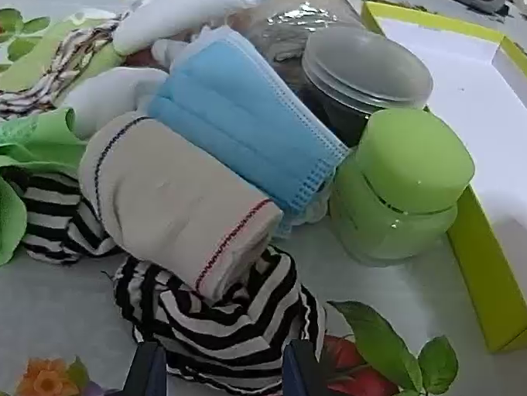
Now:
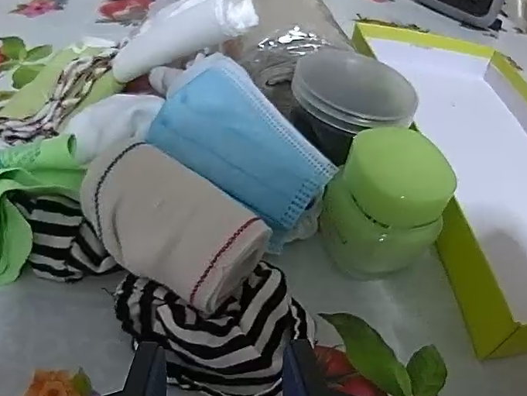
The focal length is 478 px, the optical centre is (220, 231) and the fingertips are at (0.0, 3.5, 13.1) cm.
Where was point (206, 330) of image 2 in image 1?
[212, 319]
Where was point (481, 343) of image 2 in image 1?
[493, 336]
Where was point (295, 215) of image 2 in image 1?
[306, 198]
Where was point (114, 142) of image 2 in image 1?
[116, 116]
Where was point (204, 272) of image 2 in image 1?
[212, 257]
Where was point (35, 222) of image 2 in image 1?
[30, 201]
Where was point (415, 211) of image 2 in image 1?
[432, 196]
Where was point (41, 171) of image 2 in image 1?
[37, 147]
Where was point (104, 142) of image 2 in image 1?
[105, 117]
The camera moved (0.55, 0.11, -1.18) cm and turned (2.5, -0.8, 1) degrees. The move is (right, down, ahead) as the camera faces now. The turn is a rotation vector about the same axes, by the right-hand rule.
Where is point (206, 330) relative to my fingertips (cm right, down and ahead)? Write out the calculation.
In image 1: (212, 319)
Lens distortion: small
With the camera's turn undone = (212, 319) rotated by (-2.5, 0.8, -1) degrees = (220, 341)
Parallax in x = 220 - 206 = 14 px
Pixels from centre = 220 - 220 = 0 px
Depth = (focal length * move right - pixels from centre * move ahead) / parallax = (478 * 0.55 - 0 * (-1.18)) / 14 = (262.9 - 0) / 14 = 262.9 / 14 = 18.8 cm
Right of the camera = (x - centre x) * depth / focal length = (206 - 220) * 18.8 / 478 = -0.6 cm
Down from the camera = (y - centre y) * depth / focal length = (330 - 231) * 18.8 / 478 = 3.9 cm
From the fingertips = (right, down, depth) - fingertips = (-0.6, 3.9, 18.8) - (0.0, 3.5, 13.1) = (-0.6, 0.4, 5.7) cm
Between the fingers? no
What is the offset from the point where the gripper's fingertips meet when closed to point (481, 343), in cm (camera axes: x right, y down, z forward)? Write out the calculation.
In image 1: (493, 336)
Lens distortion: too large to triangulate
Depth by eye ≈ 20.3 cm
Right of the camera ≈ 12.7 cm
Down from the camera ≈ 5.4 cm
From the fingertips = (right, down, depth) - fingertips = (12.7, 5.4, 20.3) - (0.0, 3.5, 13.1) = (12.7, 1.9, 7.2) cm
Between the fingers? no
